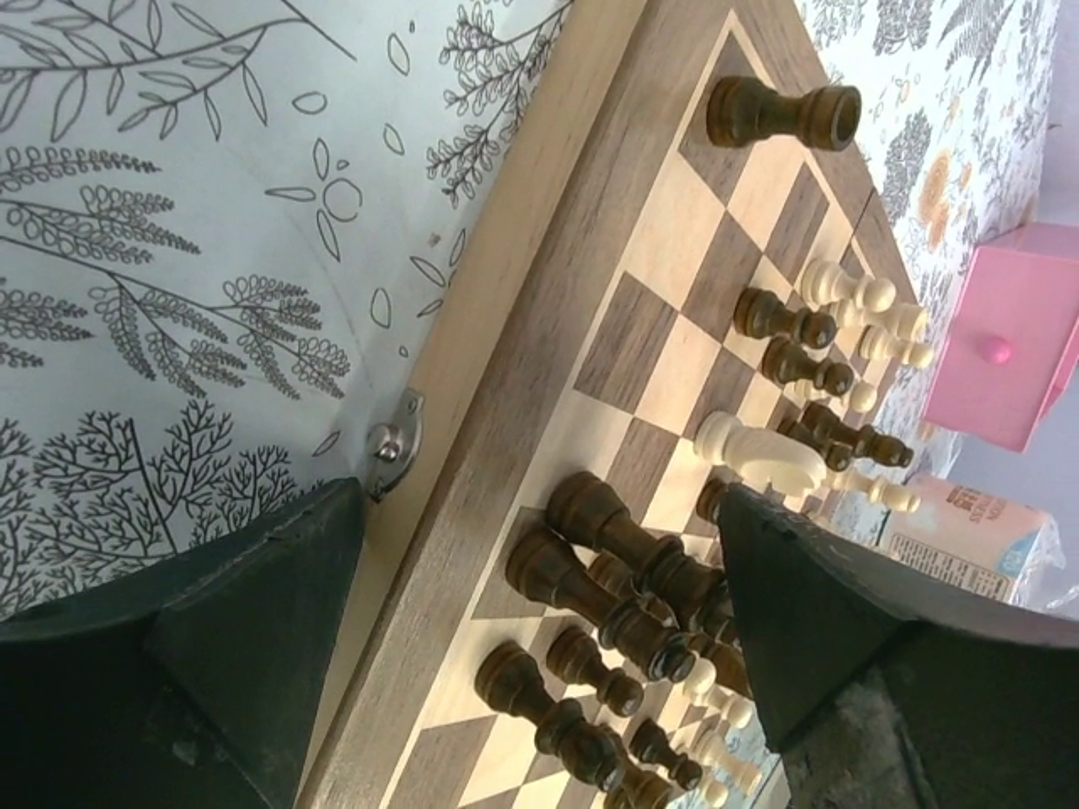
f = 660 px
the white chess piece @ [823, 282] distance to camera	22.7 cm
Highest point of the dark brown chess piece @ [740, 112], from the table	5.6 cm
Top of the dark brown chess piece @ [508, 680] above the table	6.5 cm
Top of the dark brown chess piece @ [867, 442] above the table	6.5 cm
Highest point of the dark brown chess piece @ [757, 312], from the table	5.2 cm
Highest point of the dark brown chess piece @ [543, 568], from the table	6.8 cm
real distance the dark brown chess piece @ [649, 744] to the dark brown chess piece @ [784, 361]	15.8 cm
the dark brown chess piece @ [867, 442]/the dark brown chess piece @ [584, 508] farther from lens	the dark brown chess piece @ [867, 442]
